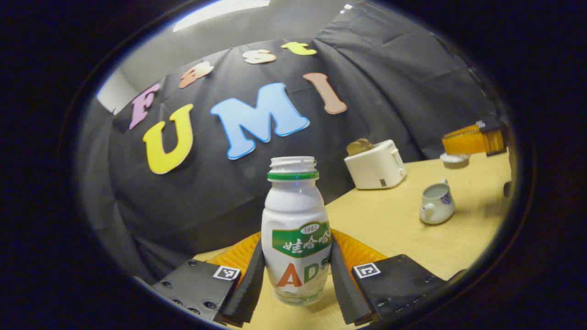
please estimate depth for the surface at column 267, row 84
Reply in plain English. -> About 25.0 inches from the camera.
please estimate depth for the surface at column 316, row 150
Reply in plain English. -> About 26.0 inches from the camera.
please estimate depth for the surface at column 202, row 245
Reply in plain English. -> About 19.4 inches from the camera.
please estimate depth for the surface at column 396, row 127
Reply in plain English. -> About 27.7 inches from the camera.
please estimate depth for the surface at column 402, row 142
Reply in plain English. -> About 27.8 inches from the camera.
please estimate depth for the surface at column 275, row 192
Reply in plain English. -> About 3.8 inches from the camera.
